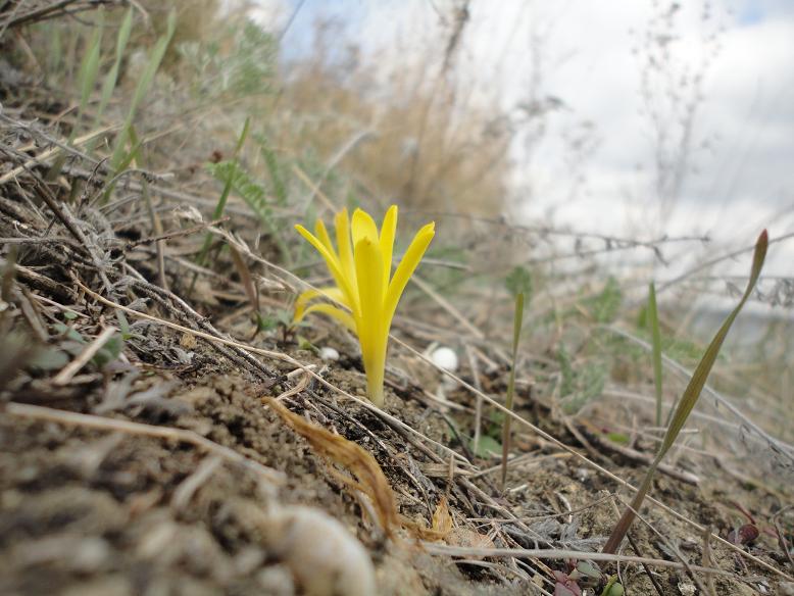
Question: Held next to each other, which is bigger, the flower petal near 370,315 or the green plant sprout near 689,401?
Answer: the green plant sprout

Question: Which is the more distant of the dry grass blade near 563,554 and the flower petal near 370,315?
Answer: the flower petal

Question: Compared to 66 mm, is the yellow flower wider? Yes or no?
Answer: no

Question: Give the true size of the yellow flower along its longest axis.
Answer: around 55 mm

